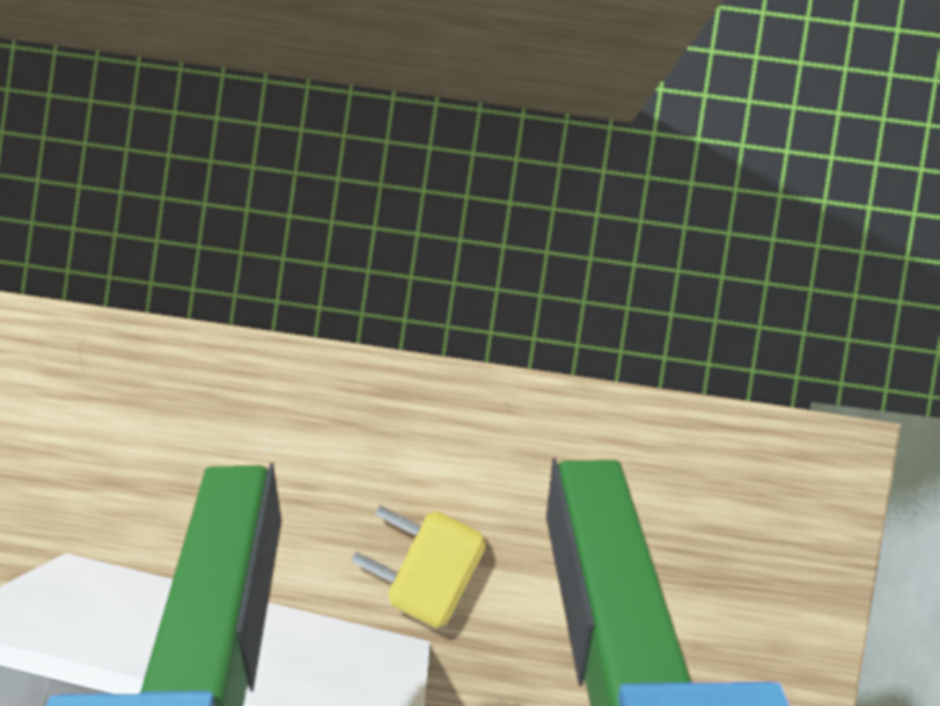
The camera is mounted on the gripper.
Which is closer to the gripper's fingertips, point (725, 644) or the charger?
It would be the charger.
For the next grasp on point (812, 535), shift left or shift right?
Should be right.
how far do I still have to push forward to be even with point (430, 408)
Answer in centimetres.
About 11.4 centimetres.
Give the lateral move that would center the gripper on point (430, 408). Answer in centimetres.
Maybe 0.7 centimetres right.
